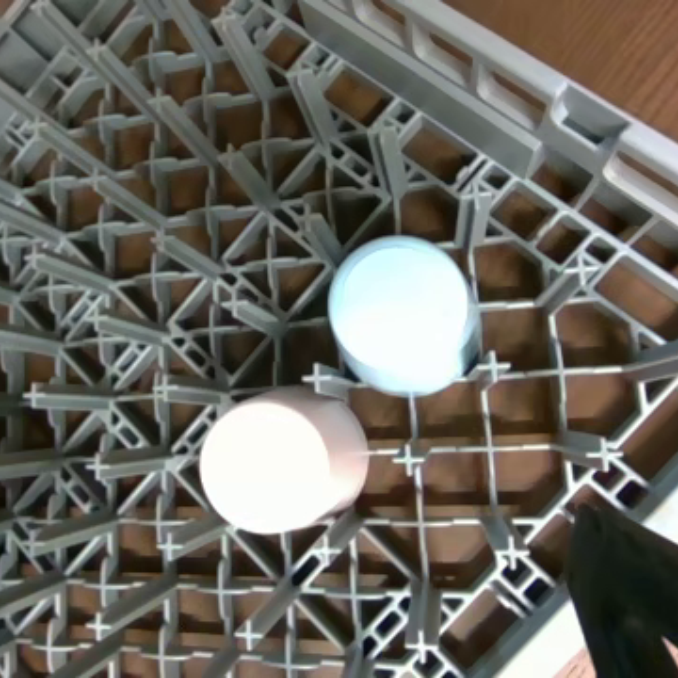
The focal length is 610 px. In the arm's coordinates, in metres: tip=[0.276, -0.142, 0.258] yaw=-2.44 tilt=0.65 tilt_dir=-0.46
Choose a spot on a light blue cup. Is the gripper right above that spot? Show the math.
Light blue cup: at (402, 309)
Spot straight below the gripper: (395, 470)
Error right in the image ≈ 0.013 m
Error up in the image ≈ 0.071 m
Image right, in the arm's axes = (cos(yaw), sin(yaw)) = (cos(-2.44), sin(-2.44)) = (-0.764, -0.645)
Image up, in the arm's axes = (-sin(yaw), cos(yaw)) = (0.645, -0.764)
Move = error right * image right + error up * image up = 0.013 * (-0.764, -0.645) + 0.071 * (0.645, -0.764) = (0.036, -0.063) m
New position = tip + move = (0.276, -0.142) + (0.036, -0.063) = (0.312, -0.205) m
Distance to move = sqrt(0.036^2 + (-0.063)^2) = 0.073 m
Lined up (within 0.02 m)? 0.073 >= 0.02, so no
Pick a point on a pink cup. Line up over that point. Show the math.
Pink cup: at (285, 462)
Spot straight below the gripper: (395, 470)
Error right in the image ≈ -0.038 m
Error up in the image ≈ 0.007 m
Image right, in the arm's axes = (cos(yaw), sin(yaw)) = (cos(-2.44), sin(-2.44)) = (-0.764, -0.645)
Image up, in the arm's axes = (-sin(yaw), cos(yaw)) = (0.645, -0.764)
Move = error right * image right + error up * image up = -0.038 * (-0.764, -0.645) + 0.007 * (0.645, -0.764) = (0.034, 0.019) m
New position = tip + move = (0.276, -0.142) + (0.034, 0.019) = (0.310, -0.123) m
Distance to move = sqrt(0.034^2 + 0.019^2) = 0.039 m
Lined up before moving (within 0.02 m)? 0.039 >= 0.02, so no
